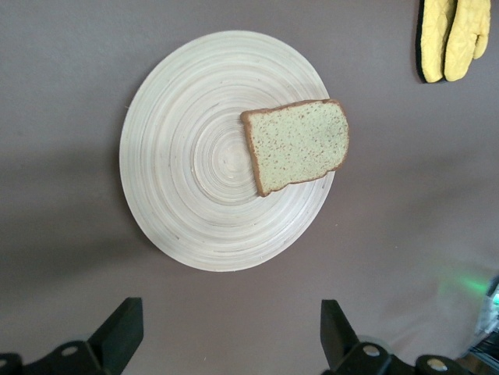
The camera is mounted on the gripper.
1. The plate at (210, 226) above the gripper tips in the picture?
Yes.
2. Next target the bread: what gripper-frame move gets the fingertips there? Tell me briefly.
Estimate: 7.2 centimeters right, 9.9 centimeters up and 25.7 centimeters forward.
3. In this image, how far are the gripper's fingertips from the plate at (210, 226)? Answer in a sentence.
The gap is 23.9 centimeters.
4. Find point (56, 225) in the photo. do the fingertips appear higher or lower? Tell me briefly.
The fingertips are lower in the photo.
